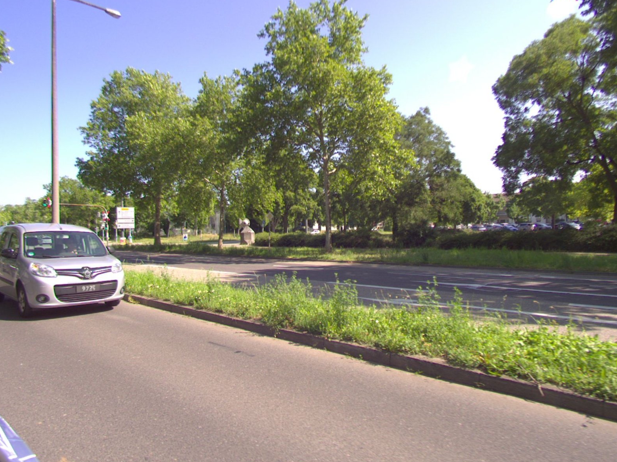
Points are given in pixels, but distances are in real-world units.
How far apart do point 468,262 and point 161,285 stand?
41.7 feet

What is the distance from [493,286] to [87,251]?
410 inches

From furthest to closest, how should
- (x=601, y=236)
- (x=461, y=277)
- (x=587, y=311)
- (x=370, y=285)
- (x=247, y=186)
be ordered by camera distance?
(x=247, y=186), (x=601, y=236), (x=461, y=277), (x=370, y=285), (x=587, y=311)

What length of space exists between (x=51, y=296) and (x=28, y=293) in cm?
42

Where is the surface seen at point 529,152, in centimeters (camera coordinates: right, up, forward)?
(1170, 406, 2075)

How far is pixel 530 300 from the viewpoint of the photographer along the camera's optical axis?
832 cm

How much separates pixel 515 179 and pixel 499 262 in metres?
8.03

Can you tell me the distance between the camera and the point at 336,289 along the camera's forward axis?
10424mm

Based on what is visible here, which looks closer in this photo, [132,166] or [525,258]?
[525,258]

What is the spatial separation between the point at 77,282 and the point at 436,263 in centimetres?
1387

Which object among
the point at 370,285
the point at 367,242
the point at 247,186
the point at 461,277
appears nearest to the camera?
the point at 370,285

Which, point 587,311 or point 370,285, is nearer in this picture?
point 587,311

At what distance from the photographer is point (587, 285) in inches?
412

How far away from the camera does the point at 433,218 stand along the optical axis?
3212 centimetres

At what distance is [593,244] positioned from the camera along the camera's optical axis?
21.5m

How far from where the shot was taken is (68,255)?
8.70 metres

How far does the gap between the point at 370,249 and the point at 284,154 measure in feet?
31.3

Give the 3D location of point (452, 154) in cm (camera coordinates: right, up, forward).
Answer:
(1086, 561, 2951)

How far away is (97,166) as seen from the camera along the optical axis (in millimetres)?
36445

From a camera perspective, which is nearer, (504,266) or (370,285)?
(370,285)

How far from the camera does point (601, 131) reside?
27.2m

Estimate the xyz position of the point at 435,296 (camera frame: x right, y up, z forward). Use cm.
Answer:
(289, -145, 895)

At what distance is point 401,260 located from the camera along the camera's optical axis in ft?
61.1
